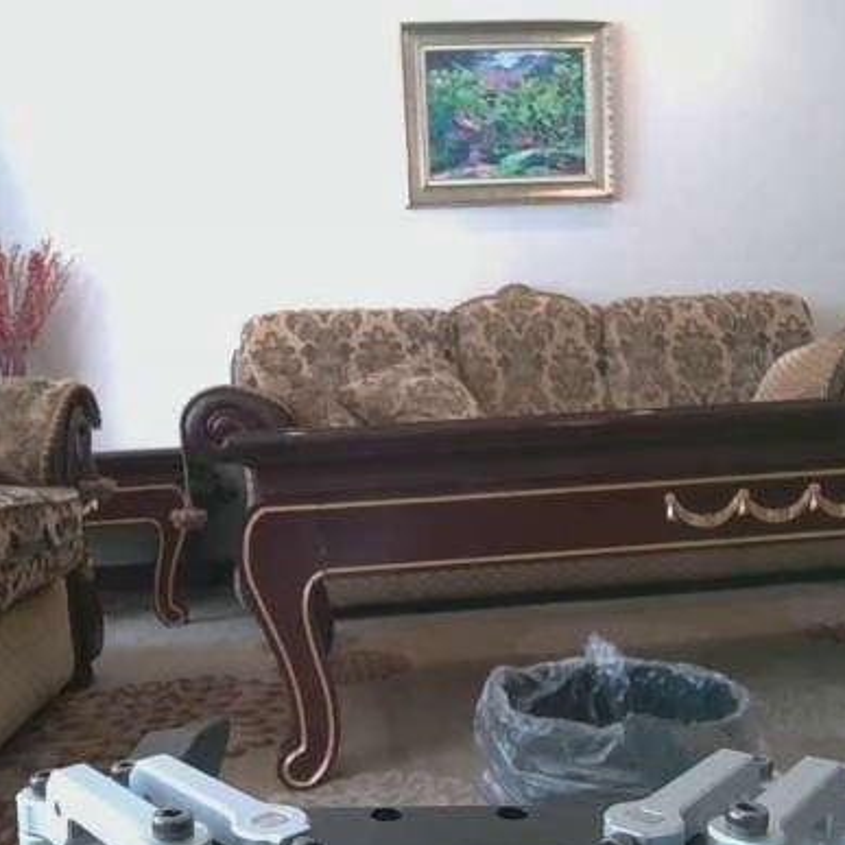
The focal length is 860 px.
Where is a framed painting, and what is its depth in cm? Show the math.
Position in the image: (509, 99)
Edge pixels: (407, 113), (612, 113)
Size in pixels = 612 − 407 = 205 px
Actual size ≈ 76.8 cm
Depth = focal length × actual size ÷ size in pixels = 860 × 76.8 ÷ 205 = 322.2 cm
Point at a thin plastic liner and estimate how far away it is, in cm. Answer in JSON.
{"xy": [553, 736], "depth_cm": 64.5}
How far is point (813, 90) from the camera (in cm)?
324.4
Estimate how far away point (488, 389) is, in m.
2.946
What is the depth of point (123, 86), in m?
3.047
